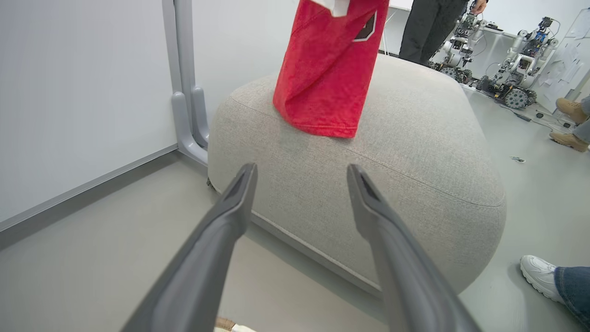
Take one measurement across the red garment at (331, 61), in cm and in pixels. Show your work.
Physical size ≈ 13.2 cm
Endpoints: (286, 49), (372, 73)
Size in pixels = √((372 − 286)² + (73 − 49)²) = 89 px
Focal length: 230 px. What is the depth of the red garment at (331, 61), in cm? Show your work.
Distance from the camera = focal length × physical size ÷ size in pixels = 230 × 13.2 ÷ 89 = 34.1 cm
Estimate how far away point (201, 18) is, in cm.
58.8
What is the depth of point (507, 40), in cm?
254.2
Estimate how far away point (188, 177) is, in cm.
68.1
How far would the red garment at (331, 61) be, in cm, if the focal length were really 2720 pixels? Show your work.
Distance from the camera = focal length × physical size ÷ size in pixels = 2720 × 13.2 ÷ 89 = 403.4 cm
